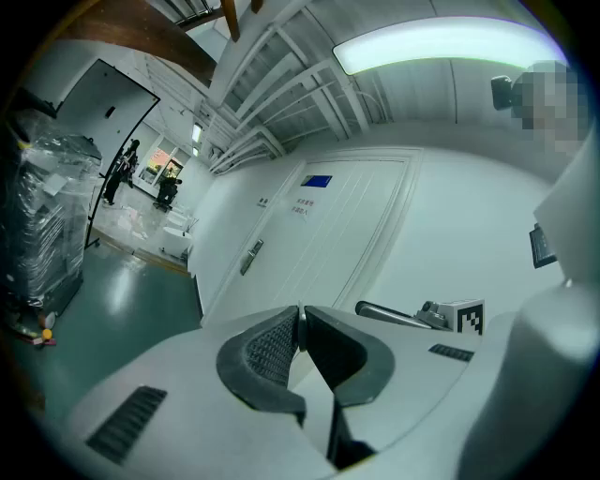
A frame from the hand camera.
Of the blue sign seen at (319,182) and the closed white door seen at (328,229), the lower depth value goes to the closed white door.
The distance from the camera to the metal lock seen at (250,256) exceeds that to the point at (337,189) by 242 millimetres.
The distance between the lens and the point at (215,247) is 1798 millimetres.
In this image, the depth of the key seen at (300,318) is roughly 98 millimetres.
